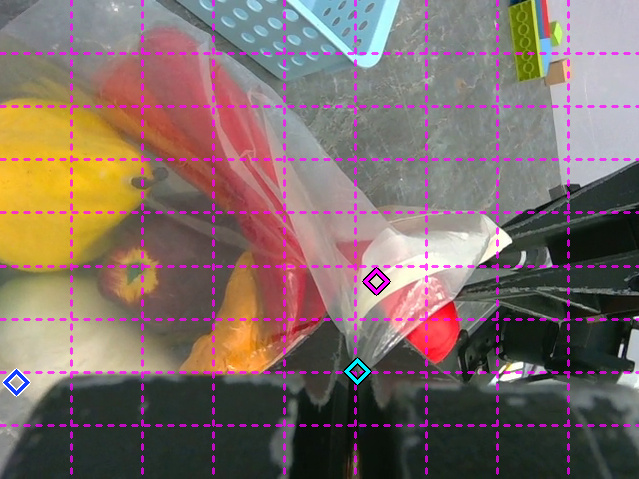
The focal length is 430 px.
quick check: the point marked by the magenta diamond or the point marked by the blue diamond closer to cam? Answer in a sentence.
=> The point marked by the magenta diamond and the point marked by the blue diamond differ in depth, and the closer of them is the point marked by the magenta diamond.
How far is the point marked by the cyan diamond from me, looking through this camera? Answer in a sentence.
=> The point marked by the cyan diamond lies at roughly 8.3 cm from the camera.
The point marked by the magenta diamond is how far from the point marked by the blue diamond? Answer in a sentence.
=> A straight line from the point marked by the blue diamond to the point marked by the magenta diamond would be 20.6 cm long.
